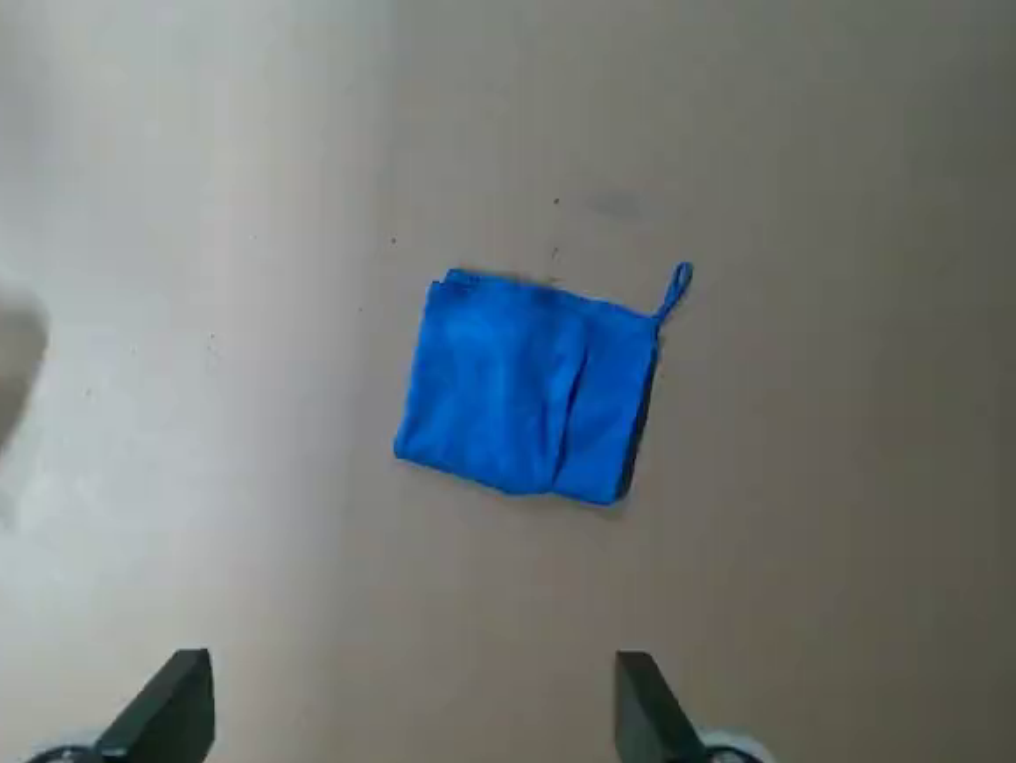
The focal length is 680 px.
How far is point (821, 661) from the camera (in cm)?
51.7
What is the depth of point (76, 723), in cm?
55.6
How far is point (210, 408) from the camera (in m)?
0.519
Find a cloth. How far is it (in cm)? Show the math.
Location: (529, 373)
Endpoints: (419, 338), (647, 389)
Size in pixels = √((647 - 419)² + (389 - 338)²) = 234 px
Actual size ≈ 16.9 cm
Depth = focal length · actual size / size in pixels = 680 · 16.9 / 234 = 49.1 cm
